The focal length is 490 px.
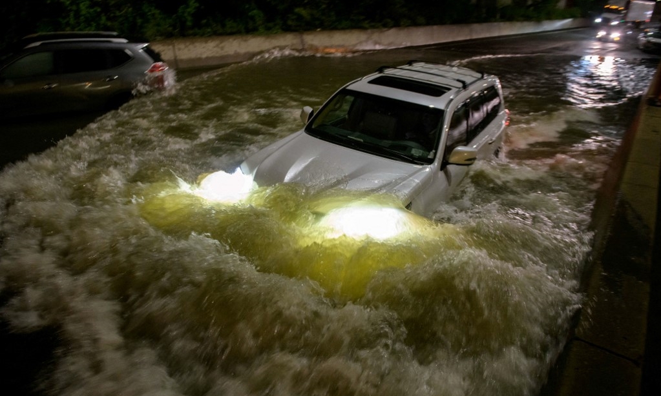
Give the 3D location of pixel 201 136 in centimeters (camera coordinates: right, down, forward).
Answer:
(-233, -111, 880)

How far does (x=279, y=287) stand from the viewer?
13.9 ft

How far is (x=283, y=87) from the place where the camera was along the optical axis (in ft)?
40.9

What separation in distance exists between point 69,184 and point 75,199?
0.51 metres

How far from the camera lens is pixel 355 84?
5812 millimetres

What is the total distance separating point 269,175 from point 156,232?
1290mm

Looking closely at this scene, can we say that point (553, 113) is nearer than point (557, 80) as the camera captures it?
Yes

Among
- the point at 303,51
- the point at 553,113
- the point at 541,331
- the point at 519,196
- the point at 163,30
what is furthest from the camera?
the point at 303,51

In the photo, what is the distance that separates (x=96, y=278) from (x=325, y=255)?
205 cm

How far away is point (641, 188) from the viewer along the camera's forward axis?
6.16 m

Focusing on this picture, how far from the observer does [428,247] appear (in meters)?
4.69

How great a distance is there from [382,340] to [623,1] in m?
44.3

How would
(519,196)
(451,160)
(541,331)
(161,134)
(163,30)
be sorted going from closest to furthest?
(541,331) → (451,160) → (519,196) → (161,134) → (163,30)

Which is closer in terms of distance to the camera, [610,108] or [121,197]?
[121,197]

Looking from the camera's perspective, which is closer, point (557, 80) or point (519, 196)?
point (519, 196)

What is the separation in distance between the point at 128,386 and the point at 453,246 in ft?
10.4

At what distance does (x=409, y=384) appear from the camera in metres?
3.46

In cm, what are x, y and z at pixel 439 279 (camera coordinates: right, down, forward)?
(100, 75, 450)

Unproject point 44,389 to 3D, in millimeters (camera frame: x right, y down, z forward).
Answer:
(-1890, 1272, 3227)

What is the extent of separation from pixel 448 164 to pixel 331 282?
6.26ft

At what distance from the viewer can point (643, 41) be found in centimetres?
2289

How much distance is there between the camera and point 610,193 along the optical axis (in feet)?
20.9

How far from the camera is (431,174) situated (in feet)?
16.0
